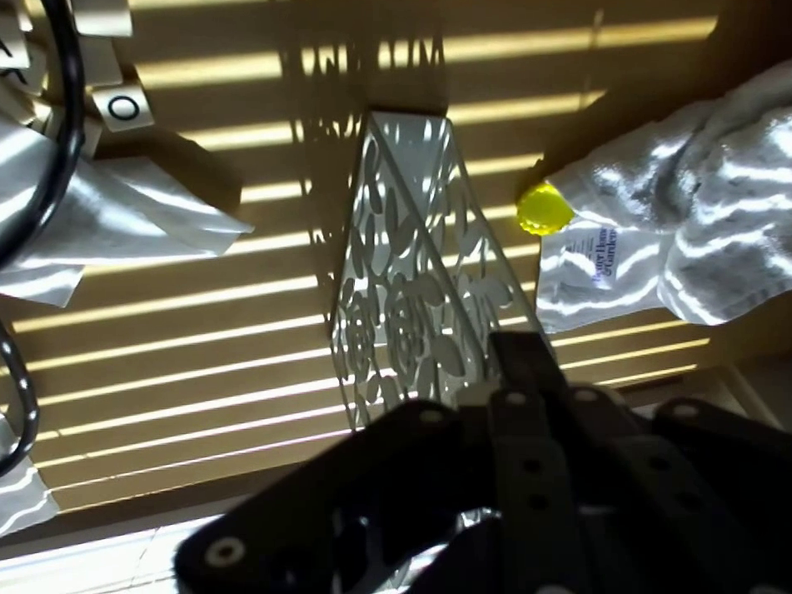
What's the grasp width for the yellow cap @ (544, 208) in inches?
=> 1.1 inches.
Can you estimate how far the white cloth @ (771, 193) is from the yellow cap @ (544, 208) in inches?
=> 4.7 inches.
